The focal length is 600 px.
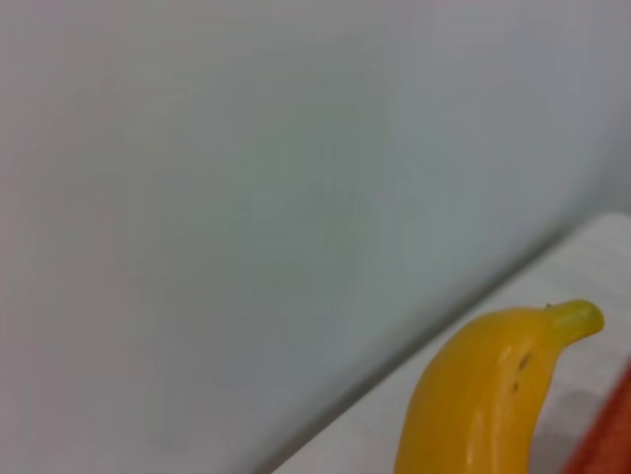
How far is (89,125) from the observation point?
0.902 feet

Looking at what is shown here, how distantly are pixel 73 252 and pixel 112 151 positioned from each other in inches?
2.15

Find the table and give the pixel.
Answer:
(592, 257)

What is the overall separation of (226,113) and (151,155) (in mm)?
47

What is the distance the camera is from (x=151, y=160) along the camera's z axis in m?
0.303

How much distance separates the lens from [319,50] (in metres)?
0.346

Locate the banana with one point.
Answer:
[488, 396]

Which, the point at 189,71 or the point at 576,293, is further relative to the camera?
the point at 576,293

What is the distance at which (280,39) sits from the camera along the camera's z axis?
1.062 ft

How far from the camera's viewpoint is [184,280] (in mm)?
356

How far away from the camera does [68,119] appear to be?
268 millimetres

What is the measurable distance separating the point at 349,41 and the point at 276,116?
6.4 centimetres

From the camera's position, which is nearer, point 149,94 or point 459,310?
point 149,94

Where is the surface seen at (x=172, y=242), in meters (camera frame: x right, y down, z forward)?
(-0.077, 0.002, 0.336)

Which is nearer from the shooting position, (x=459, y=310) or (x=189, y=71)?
(x=189, y=71)

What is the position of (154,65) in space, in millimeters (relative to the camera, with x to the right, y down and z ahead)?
(-72, -81, 282)

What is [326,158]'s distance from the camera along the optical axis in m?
0.392

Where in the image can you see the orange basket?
(606, 438)

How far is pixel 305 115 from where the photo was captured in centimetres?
36.1

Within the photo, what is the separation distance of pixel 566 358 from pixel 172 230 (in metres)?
0.400
